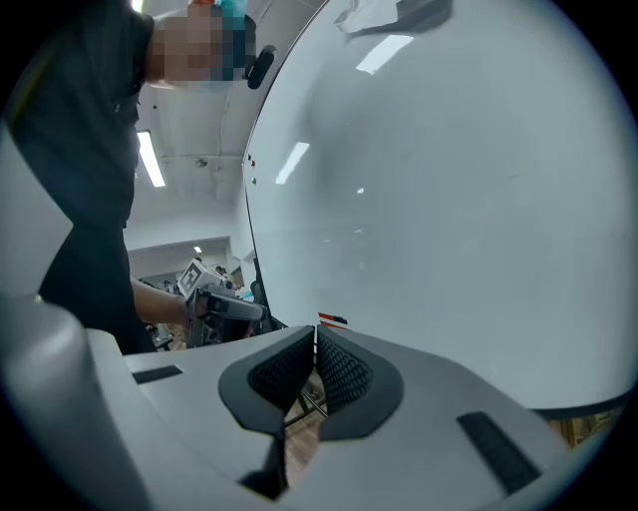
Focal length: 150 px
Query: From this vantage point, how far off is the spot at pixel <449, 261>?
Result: 12.4 centimeters
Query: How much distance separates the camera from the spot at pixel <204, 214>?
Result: 289.4 centimeters
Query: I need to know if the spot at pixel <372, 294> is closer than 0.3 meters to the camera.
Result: Yes
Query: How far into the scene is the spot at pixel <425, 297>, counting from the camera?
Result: 14.8 centimeters
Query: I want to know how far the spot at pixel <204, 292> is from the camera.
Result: 22.2 centimeters
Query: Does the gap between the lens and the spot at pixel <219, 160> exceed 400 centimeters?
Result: No
